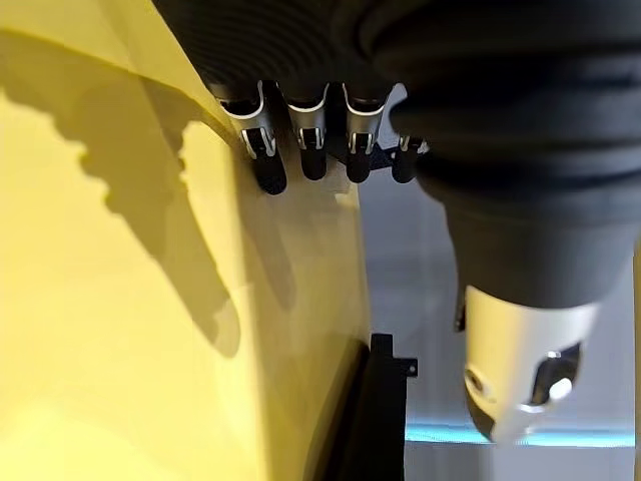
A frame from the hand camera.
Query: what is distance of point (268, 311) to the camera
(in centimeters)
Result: 15.3 centimeters
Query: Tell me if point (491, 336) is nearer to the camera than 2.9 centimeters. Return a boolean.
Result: false
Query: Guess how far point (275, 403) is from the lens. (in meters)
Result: 0.153 meters
